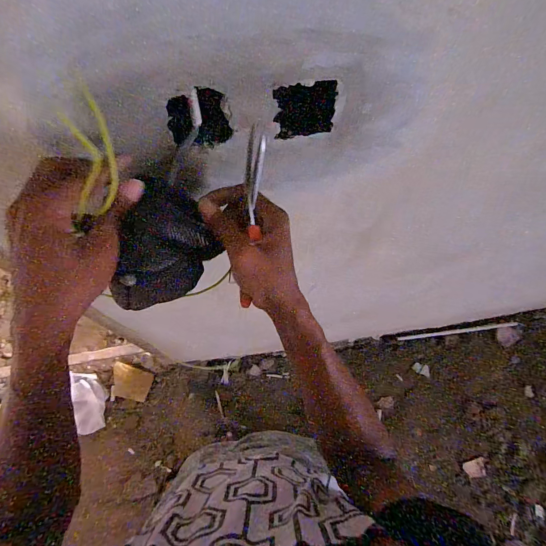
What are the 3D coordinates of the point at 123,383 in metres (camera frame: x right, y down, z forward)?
(-0.650, 0.480, 1.378)

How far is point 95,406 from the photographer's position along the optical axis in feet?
4.37

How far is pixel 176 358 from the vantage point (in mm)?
1397

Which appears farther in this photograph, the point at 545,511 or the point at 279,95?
the point at 545,511

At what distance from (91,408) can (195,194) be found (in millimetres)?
1353

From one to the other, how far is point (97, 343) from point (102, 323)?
0.12 meters

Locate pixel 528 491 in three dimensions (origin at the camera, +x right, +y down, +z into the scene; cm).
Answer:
(107.8, 92.0, 133.9)

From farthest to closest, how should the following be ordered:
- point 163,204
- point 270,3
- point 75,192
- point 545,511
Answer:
point 545,511
point 163,204
point 75,192
point 270,3

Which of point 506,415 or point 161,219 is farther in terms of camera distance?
point 506,415

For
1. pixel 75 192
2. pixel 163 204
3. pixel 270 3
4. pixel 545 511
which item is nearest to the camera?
pixel 270 3

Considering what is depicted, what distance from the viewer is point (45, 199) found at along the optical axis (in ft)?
0.83

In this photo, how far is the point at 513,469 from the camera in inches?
53.86

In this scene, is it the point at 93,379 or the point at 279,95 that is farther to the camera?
the point at 93,379

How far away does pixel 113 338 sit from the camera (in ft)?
4.60

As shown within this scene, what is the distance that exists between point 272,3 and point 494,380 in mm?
1557

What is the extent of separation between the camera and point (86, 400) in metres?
1.31

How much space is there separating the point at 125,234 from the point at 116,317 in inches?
51.18

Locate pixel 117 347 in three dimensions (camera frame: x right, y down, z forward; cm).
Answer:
(-66.2, 31.9, 135.5)

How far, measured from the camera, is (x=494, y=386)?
4.316ft

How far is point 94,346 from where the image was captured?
145.0 centimetres

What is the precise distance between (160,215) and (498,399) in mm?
1566

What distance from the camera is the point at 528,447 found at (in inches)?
50.19

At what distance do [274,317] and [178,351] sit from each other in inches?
46.60
